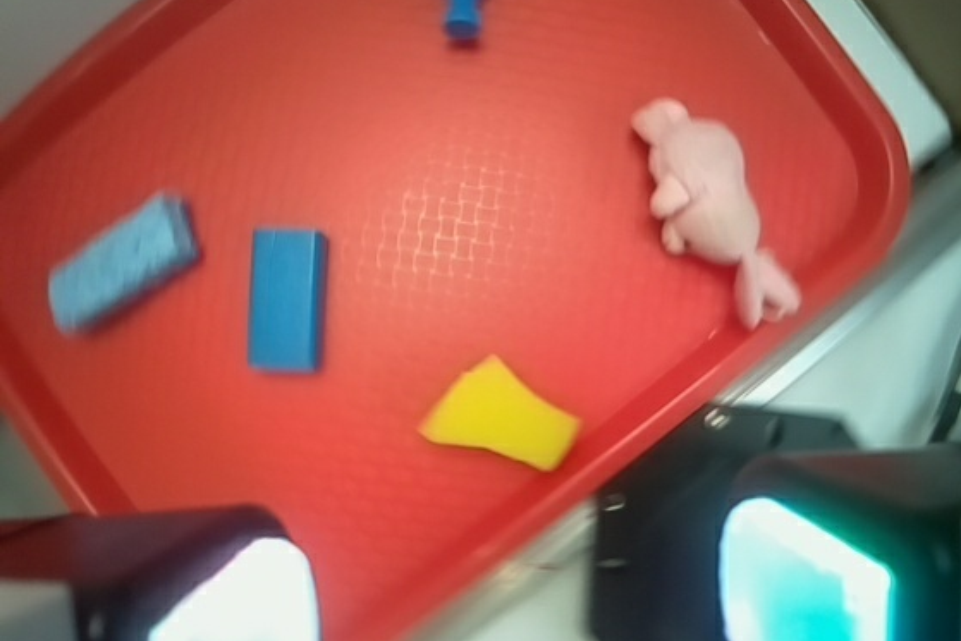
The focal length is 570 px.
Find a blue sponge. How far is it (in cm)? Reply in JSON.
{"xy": [146, 248], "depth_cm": 23.4}
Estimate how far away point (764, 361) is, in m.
0.255
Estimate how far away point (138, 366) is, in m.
0.253
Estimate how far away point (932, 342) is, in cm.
27.0
